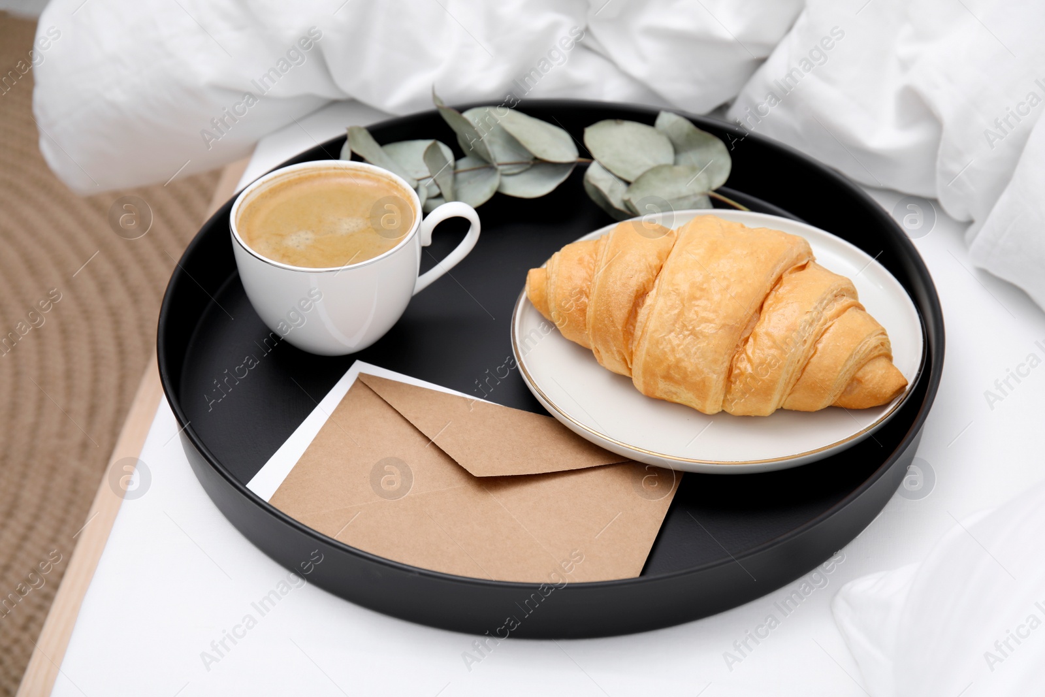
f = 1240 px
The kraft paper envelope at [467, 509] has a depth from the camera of 50 cm.
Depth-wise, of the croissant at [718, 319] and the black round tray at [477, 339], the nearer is the croissant.
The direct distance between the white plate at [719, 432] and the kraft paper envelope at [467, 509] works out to 11 cm.
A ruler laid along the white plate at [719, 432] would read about 16 cm.
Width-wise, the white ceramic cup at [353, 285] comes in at 8 cm.
